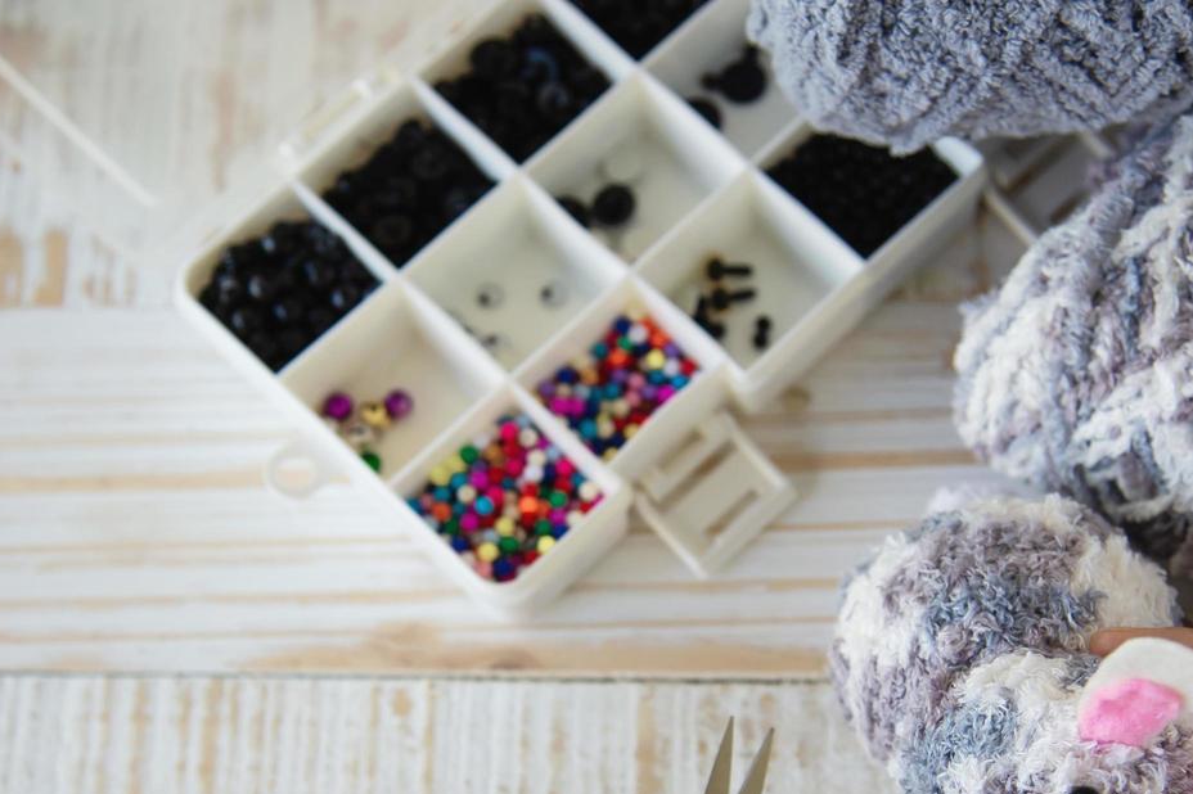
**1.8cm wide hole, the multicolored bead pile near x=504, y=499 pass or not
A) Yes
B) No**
B) No

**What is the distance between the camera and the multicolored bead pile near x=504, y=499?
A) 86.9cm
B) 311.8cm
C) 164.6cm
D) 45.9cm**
D) 45.9cm

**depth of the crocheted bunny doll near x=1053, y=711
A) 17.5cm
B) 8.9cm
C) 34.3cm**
C) 34.3cm

